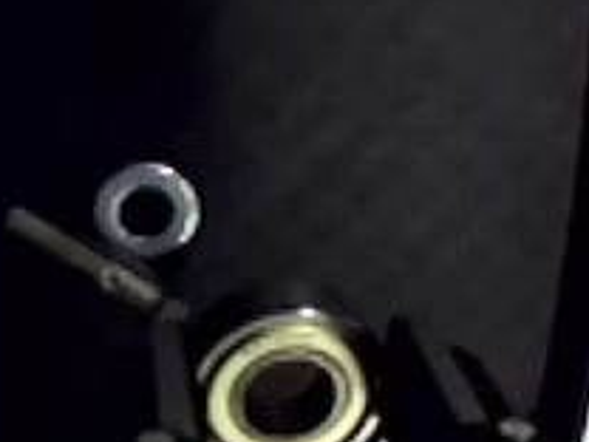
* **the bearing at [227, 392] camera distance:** 183 mm
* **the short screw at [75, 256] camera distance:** 241 mm
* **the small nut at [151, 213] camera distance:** 251 mm
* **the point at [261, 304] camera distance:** 186 mm
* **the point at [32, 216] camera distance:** 237 mm
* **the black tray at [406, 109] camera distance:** 253 mm
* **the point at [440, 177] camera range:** 262 mm
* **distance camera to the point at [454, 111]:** 256 mm
